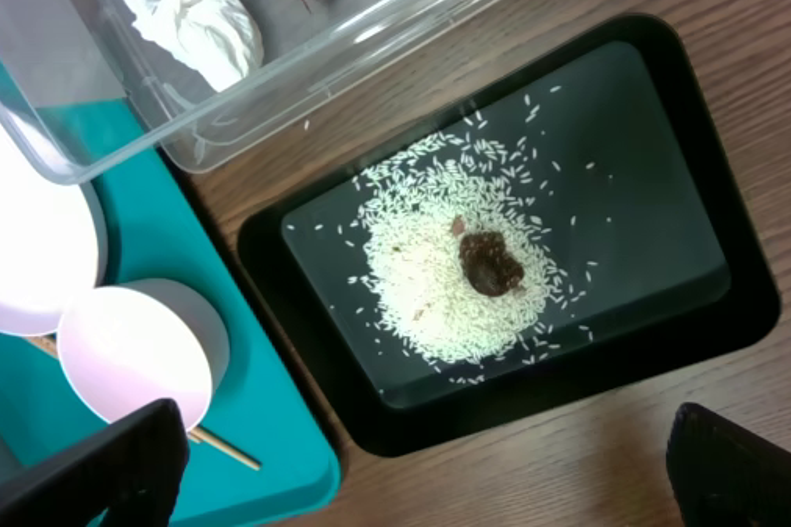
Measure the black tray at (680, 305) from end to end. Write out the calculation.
Physical size ~ 28.4 cm
Endpoints: (288, 334), (725, 165)
Apparent size = sqrt((725 - 288)**2 + (334 - 165)**2) = 469 px
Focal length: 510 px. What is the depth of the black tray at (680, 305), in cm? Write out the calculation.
Distance = focal length * physical size / apparent size = 510 * 28.4 / 469 = 30.9 cm
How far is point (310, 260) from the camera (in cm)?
35.1
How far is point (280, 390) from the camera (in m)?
0.39
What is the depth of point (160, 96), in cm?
32.7
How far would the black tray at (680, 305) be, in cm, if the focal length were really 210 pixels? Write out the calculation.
Distance = focal length * physical size / apparent size = 210 * 28.4 / 469 = 12.7 cm
